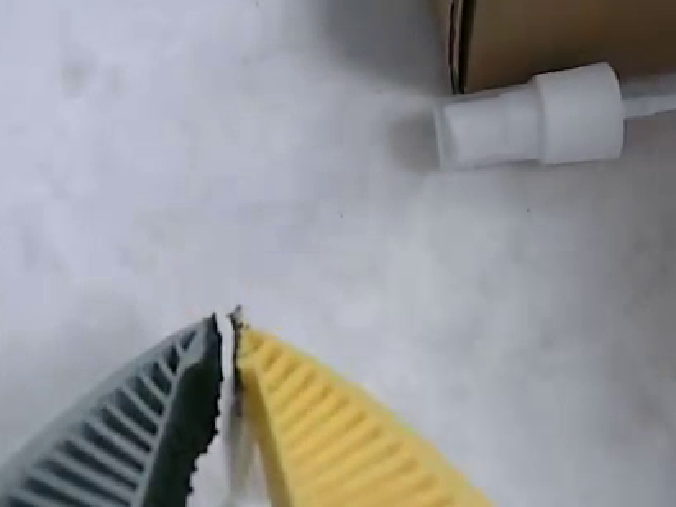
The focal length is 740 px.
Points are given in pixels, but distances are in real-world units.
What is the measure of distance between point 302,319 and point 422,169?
0.047m

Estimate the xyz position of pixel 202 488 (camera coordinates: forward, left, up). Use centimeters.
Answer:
(16.1, 2.9, -5.0)

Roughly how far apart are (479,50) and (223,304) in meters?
0.083

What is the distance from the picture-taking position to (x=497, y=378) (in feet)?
0.540

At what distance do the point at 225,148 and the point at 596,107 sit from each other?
8.9 cm

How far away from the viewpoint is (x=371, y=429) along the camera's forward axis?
0.106 metres

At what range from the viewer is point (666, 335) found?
165 mm

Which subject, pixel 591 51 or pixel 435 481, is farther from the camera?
pixel 591 51

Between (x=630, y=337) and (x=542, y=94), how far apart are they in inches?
2.17

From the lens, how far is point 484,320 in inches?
6.65

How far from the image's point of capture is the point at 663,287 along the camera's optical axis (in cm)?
16.8

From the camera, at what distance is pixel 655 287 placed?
6.63 inches

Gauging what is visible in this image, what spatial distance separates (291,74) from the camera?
0.644 feet

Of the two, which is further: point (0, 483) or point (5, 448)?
point (5, 448)

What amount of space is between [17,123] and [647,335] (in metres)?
0.167

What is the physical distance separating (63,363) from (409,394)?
81 mm

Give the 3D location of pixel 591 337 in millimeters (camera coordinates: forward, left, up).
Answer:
(166, -54, -18)

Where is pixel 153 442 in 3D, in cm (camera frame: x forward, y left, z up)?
(10.0, 2.5, -2.5)

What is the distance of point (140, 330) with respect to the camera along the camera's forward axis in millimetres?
175

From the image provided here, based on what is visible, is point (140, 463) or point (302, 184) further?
point (302, 184)

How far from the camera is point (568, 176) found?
179 millimetres
